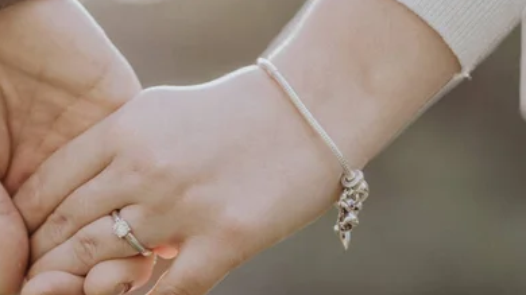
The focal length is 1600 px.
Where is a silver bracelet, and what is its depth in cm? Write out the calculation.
Position in the image: (348, 175)
Opposite edges: (265, 58), (359, 221)
Size in the image = √((359 − 265)² + (221 − 58)²) = 188 px
Real size ≈ 6.4 cm
Depth = focal length × real size / size in the image = 1600 × 6.4 / 188 = 54.5 cm
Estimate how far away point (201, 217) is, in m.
0.540
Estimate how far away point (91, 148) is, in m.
0.557
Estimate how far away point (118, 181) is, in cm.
54.9
